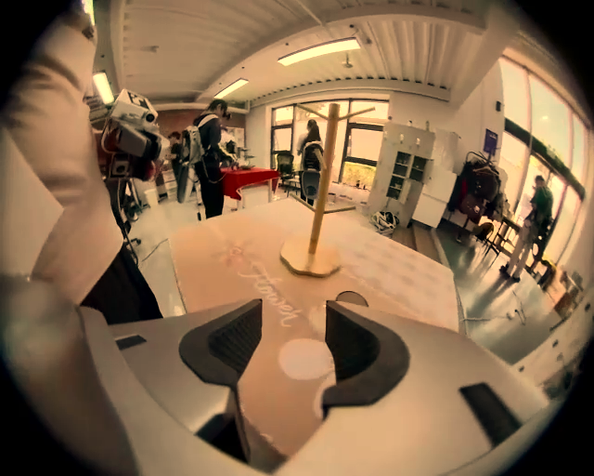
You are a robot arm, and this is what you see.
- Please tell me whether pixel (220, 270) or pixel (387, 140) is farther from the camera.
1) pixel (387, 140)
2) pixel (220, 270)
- 1)
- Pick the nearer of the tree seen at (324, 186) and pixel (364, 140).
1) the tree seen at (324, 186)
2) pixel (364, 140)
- 1)
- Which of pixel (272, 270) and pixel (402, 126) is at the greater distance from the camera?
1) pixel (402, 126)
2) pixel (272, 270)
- 1)
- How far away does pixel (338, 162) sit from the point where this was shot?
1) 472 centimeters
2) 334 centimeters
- 2)
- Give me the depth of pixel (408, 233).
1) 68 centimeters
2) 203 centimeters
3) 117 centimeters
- 2)
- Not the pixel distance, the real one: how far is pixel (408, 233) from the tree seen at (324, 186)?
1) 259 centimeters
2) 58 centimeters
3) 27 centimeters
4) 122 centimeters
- 1)
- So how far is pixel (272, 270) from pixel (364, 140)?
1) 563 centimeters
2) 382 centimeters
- 2)
